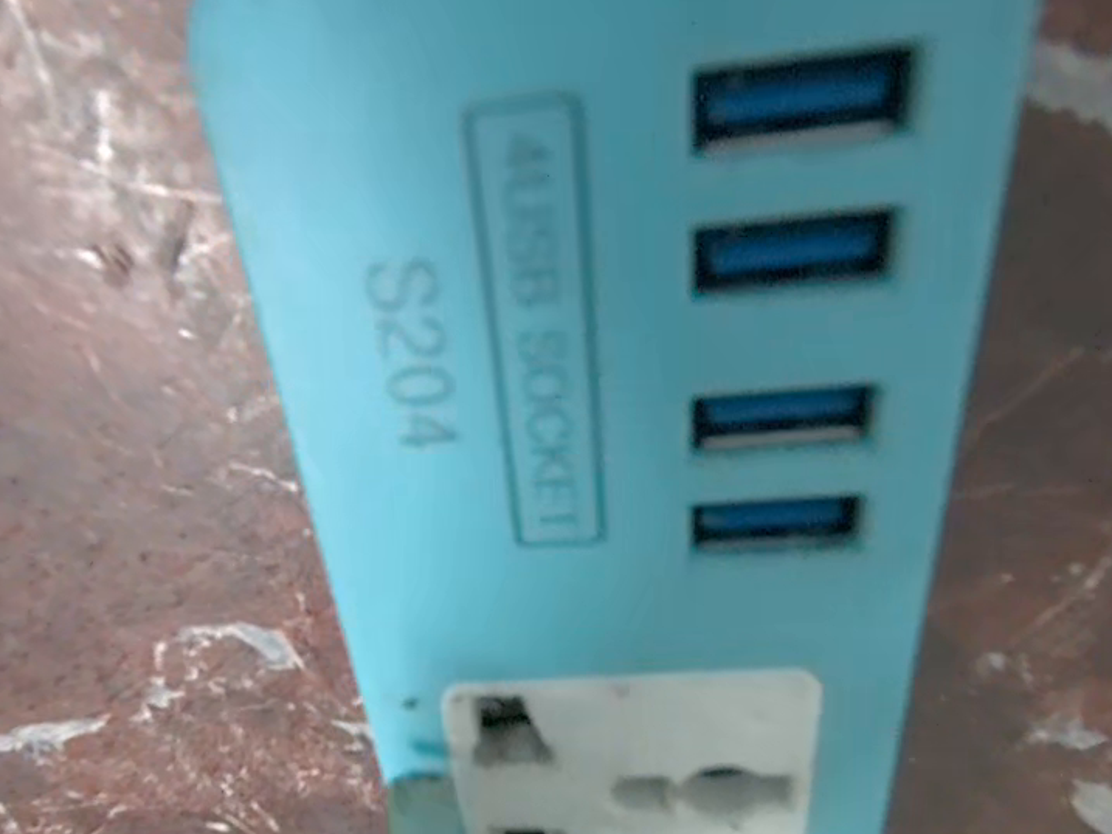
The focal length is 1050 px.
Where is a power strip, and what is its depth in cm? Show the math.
Pixel: (616, 448)
Endpoints: (266, 338), (953, 460)
Size in the image = sqrt((953 - 266)^2 + (460 - 338)^2) = 698 px
Real size: about 5.0 cm
Distance from the camera = focal length * real size / size in the image = 1050 * 5.0 / 698 = 7.5 cm
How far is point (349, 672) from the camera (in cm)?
14.2
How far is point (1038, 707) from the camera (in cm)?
13.5
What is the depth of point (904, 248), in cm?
6.7
